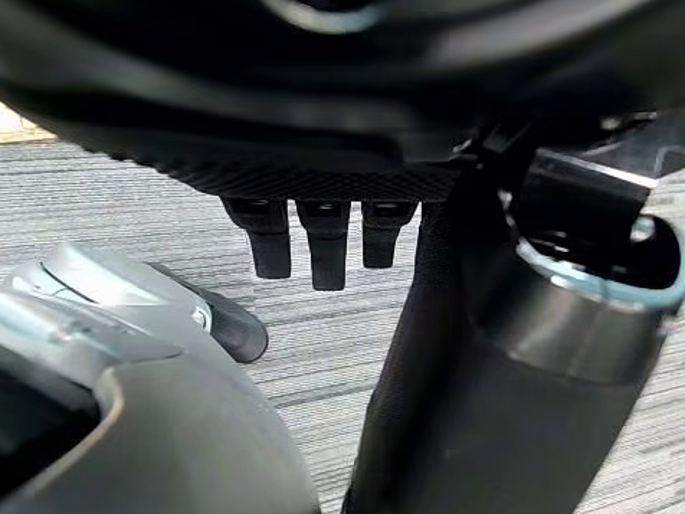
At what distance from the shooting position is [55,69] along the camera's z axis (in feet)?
0.174

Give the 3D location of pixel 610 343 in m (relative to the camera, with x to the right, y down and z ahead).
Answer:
(0.038, 0.012, 0.058)

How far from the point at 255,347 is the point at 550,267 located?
509 millimetres

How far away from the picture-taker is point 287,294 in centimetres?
57.3

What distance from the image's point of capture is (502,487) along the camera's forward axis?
0.072m

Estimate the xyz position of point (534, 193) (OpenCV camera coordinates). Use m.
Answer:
(0.030, -0.010, 0.066)

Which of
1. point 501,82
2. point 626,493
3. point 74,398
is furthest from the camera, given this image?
point 626,493

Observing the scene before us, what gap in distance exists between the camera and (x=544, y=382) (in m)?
0.063

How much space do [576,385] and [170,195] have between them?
0.553 m

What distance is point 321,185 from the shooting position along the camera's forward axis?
8.6 cm

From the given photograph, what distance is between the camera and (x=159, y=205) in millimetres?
547

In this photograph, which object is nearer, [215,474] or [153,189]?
[215,474]

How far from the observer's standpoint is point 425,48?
0.051 metres

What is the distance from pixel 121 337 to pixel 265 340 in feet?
1.331

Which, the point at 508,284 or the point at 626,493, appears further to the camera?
the point at 626,493

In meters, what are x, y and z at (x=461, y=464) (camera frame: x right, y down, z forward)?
(0.021, 0.036, 0.073)

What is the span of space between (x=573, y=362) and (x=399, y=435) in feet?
0.116

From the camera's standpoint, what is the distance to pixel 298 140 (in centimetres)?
6.4

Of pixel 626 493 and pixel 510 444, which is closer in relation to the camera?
pixel 510 444

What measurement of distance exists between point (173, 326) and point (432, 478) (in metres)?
0.184

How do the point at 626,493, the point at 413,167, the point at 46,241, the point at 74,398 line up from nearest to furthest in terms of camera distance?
the point at 413,167, the point at 74,398, the point at 46,241, the point at 626,493

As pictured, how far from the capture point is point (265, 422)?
0.540 ft

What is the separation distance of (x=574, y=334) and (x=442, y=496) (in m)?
0.039
